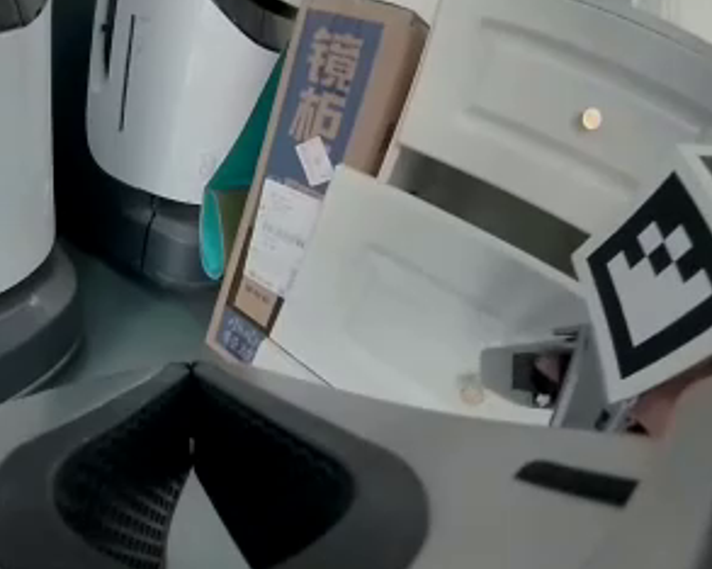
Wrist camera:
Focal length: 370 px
From where this photo was taken, how far away is point <6, 246>?
a. 6.6 in
b. 3.7 in
c. 12.0 in
c.
depth from camera for point <416, 334>
a. 6.5 in
b. 14.0 in
c. 30.1 in
b.
is point <448, 1> behind point <112, 365> depth-wise
a. No
b. Yes
a.
Tell me the distance from the viewpoint to point <40, 198>.
a. 20.2 in
b. 13.5 in
b.
